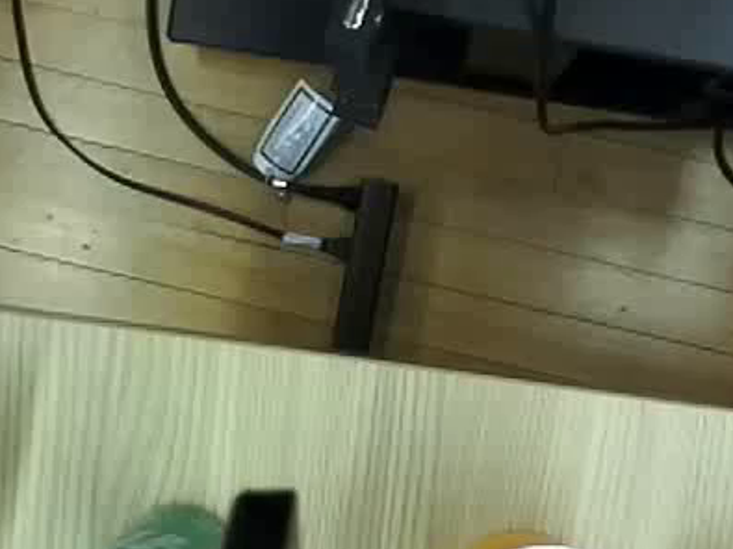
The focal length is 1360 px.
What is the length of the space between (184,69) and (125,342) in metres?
0.770

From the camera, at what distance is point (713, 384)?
1.310 metres

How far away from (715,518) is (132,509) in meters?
0.255

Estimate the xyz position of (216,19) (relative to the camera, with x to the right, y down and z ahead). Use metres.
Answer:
(-0.127, -0.215, 1.190)

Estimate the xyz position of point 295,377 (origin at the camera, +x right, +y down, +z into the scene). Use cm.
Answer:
(-3.0, 4.5, 58.7)

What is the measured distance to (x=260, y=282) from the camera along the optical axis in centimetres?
132.1

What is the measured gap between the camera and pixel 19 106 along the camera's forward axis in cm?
132.8

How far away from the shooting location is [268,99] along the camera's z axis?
1321 mm

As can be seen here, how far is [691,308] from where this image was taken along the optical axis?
1311 millimetres

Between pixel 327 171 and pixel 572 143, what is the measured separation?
236 mm

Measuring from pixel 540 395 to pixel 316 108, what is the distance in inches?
27.04

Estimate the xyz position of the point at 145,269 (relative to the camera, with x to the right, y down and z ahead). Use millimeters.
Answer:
(-212, -3, 1324)

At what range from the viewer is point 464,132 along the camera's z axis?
4.321 ft

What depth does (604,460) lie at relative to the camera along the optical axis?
585mm

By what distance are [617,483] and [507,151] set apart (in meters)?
0.761

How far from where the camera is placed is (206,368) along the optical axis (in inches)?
23.17

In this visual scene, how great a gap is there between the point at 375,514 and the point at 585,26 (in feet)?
0.730

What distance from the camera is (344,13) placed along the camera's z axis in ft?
1.732
